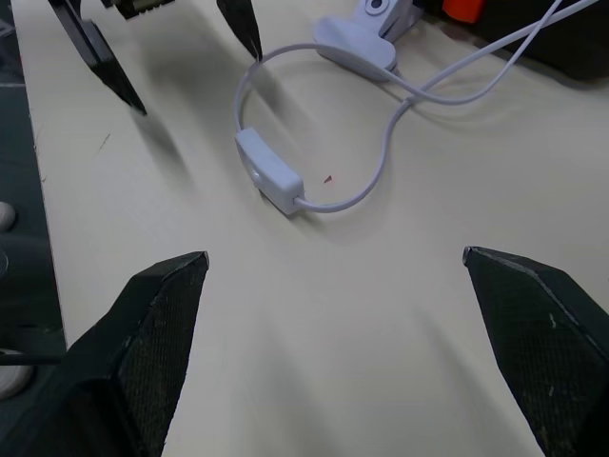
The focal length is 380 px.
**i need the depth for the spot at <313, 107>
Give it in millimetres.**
269 millimetres

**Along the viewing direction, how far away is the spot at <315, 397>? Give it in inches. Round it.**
7 inches

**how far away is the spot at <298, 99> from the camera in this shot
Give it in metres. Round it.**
0.27 metres

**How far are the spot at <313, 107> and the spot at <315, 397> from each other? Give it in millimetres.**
191 millimetres

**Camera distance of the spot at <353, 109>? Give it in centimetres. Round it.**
27 centimetres

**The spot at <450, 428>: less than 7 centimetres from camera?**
no

